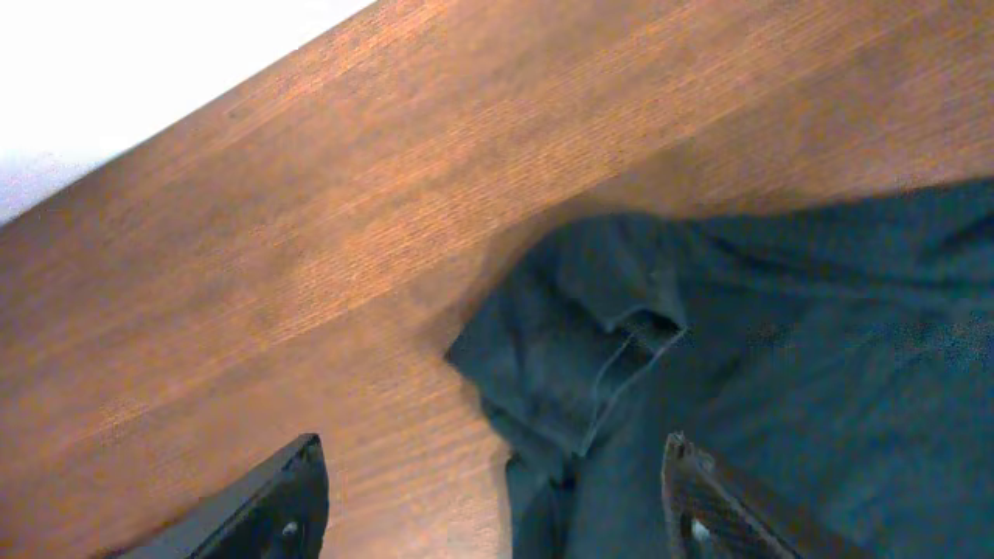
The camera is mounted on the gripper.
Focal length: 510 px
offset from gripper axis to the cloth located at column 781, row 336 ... right by 13.2 centimetres, down by 5.4 centimetres
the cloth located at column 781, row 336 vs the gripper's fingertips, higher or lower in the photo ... higher
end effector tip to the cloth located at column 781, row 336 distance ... 19.1 centimetres
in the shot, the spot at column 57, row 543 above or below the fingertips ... below
